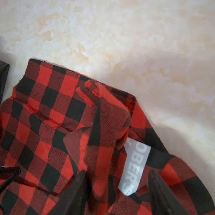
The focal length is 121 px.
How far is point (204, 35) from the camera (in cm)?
19.1
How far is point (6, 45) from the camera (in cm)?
35.1
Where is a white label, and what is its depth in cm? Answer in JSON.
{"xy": [135, 167], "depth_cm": 18.1}
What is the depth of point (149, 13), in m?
0.223
